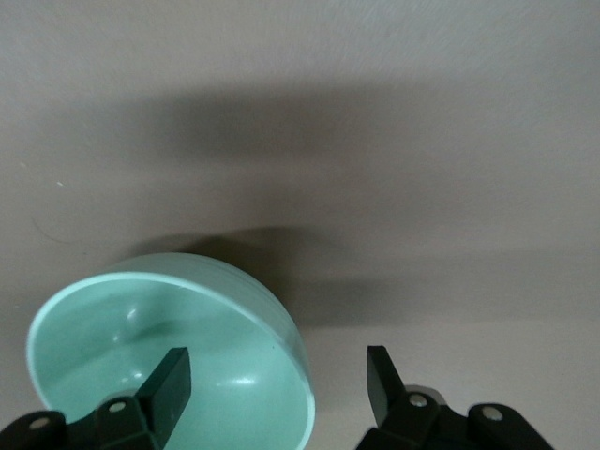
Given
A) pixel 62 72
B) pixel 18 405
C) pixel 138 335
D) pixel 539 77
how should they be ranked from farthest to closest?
pixel 18 405 > pixel 138 335 > pixel 62 72 > pixel 539 77

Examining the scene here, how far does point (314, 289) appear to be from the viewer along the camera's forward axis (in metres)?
0.198

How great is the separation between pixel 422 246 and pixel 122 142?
15.6cm

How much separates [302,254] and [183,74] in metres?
0.102

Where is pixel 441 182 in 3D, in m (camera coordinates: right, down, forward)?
(0.064, -0.020, 0.166)

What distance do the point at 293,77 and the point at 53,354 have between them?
17.4 cm

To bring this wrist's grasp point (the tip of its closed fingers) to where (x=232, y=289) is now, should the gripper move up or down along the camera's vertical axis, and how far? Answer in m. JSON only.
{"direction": "up", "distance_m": 0.034}

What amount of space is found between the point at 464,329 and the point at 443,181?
0.284 ft

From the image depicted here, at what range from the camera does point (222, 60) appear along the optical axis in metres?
0.155

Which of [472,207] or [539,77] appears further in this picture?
[472,207]

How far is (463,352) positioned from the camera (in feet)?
0.669

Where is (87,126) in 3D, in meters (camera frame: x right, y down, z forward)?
(-0.104, -0.048, 0.174)

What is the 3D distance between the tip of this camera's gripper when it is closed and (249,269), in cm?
5.3

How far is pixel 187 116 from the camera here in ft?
0.547

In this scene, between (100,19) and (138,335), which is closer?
(100,19)

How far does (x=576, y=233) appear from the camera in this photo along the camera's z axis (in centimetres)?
16.8

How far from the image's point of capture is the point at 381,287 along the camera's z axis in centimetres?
19.2

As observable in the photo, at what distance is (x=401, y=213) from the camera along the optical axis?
0.174 meters

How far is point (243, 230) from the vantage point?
0.188 m

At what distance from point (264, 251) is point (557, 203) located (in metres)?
0.141

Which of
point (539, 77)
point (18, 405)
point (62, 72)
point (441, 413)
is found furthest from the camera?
point (18, 405)

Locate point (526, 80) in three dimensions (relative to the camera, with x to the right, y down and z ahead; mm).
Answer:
(90, -59, 145)

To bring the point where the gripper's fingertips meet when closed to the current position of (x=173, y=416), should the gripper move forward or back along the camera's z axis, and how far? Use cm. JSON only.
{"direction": "back", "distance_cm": 3.1}

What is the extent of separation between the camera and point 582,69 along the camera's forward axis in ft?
0.462

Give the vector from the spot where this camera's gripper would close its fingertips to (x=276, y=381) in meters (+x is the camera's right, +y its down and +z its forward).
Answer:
(-0.004, 0.027, 0.038)

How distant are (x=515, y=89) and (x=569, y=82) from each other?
0.020 metres

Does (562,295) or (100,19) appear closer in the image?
(100,19)
